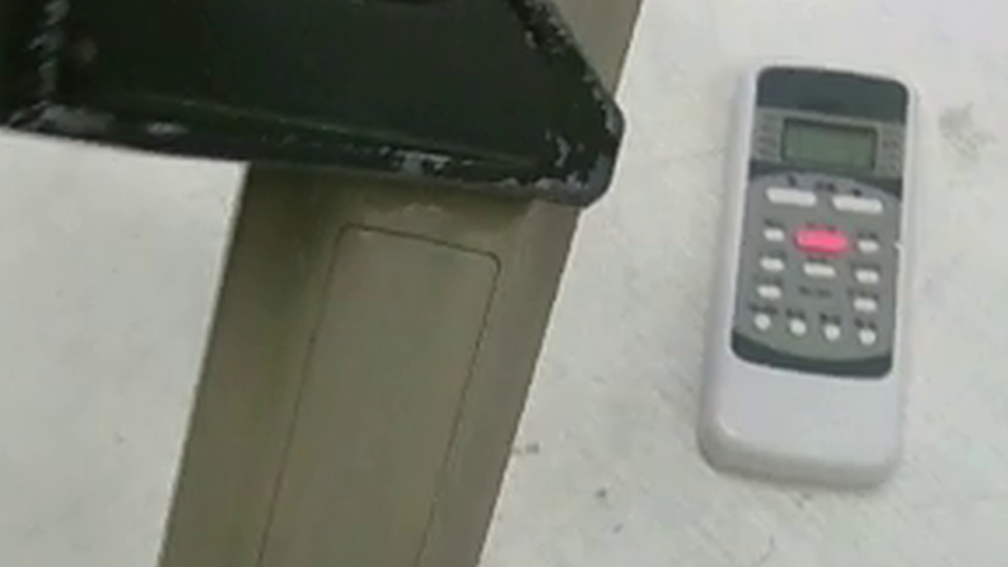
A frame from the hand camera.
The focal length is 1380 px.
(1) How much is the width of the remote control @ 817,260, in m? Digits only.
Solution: 0.053
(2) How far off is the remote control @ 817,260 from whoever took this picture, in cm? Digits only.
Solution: 39.5
